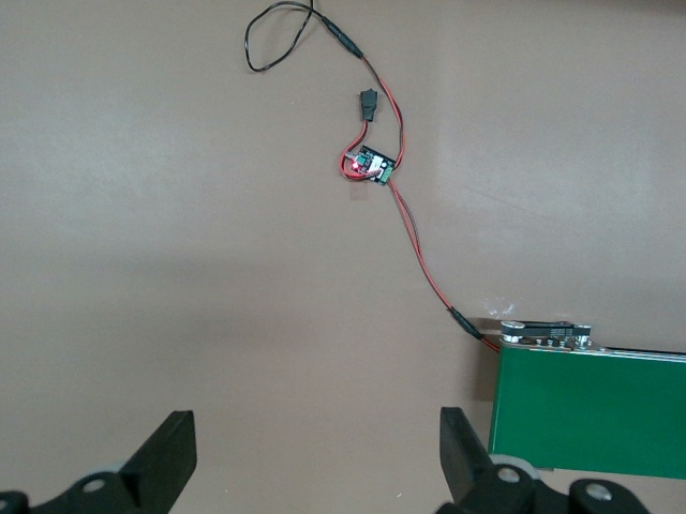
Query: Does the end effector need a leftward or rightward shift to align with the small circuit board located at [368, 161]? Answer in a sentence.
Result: Measured against the claw, the small circuit board located at [368, 161] lies right.
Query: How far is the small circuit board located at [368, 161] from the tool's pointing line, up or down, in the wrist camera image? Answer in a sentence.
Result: In the eye-in-hand camera, the up/down gap between the gripper's aim and the small circuit board located at [368, 161] is 159 millimetres up.
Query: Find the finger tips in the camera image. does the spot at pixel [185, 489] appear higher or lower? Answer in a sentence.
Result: The spot at pixel [185, 489] is lower in the camera image.
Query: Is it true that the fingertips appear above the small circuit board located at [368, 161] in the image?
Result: No.
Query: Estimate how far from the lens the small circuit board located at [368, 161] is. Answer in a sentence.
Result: The distance from the camera to the small circuit board located at [368, 161] is 535 millimetres.
